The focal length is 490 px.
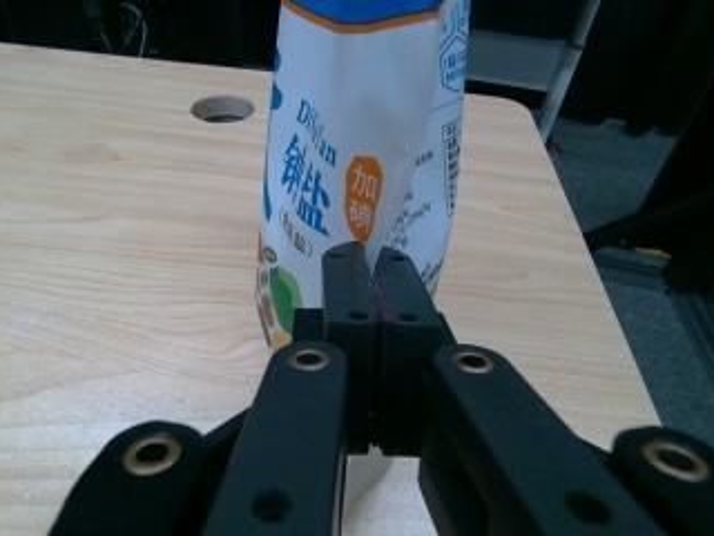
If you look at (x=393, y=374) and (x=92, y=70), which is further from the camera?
(x=92, y=70)

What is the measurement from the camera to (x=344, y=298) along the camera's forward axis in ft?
0.28

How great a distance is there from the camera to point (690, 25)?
1.57 meters

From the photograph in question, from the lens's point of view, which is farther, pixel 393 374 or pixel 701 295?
pixel 701 295

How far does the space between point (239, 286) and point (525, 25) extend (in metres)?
1.45

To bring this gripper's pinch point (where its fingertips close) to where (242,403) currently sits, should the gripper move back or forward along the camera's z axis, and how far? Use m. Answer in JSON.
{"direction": "forward", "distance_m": 0.075}

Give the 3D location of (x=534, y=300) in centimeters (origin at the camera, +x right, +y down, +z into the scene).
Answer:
(8.8, 1.6, 24.8)

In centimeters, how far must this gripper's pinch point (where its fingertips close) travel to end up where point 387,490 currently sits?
9.1

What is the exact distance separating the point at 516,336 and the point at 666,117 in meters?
1.91

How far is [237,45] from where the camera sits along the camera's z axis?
4.656 ft

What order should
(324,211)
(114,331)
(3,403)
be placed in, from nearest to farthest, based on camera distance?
(324,211)
(3,403)
(114,331)

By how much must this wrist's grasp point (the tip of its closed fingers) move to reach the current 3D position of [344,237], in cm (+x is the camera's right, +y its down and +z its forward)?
(-0.4, -1.4, 0.2)

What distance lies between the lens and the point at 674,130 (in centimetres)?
178.4

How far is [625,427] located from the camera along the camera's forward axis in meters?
0.20

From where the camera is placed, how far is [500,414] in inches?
2.44

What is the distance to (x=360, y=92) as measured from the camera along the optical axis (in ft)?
0.31

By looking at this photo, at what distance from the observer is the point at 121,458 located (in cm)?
5.4

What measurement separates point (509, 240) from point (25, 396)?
249 millimetres

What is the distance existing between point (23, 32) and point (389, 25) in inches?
60.60

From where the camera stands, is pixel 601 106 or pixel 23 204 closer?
pixel 23 204

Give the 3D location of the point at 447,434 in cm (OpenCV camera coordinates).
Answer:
(1.3, 2.3, 6.9)

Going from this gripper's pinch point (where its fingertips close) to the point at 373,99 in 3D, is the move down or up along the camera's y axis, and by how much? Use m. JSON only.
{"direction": "up", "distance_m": 0.039}

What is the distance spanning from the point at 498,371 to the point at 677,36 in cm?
195.8

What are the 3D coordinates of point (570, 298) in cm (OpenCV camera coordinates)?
(10.7, 1.5, 25.2)

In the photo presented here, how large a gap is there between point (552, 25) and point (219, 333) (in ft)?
4.90

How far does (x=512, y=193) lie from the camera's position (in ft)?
1.05

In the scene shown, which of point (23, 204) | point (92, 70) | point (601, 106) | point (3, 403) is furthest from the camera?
point (601, 106)
